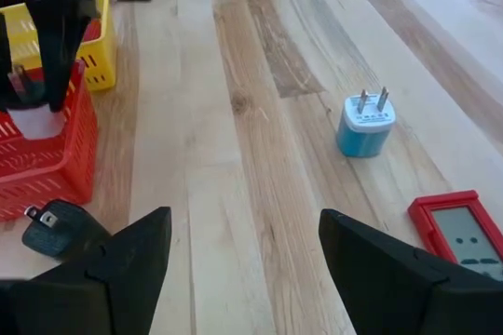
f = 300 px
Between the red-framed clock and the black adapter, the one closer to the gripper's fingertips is the black adapter.
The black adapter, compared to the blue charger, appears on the left side in the image.
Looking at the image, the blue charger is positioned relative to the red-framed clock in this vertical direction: up.
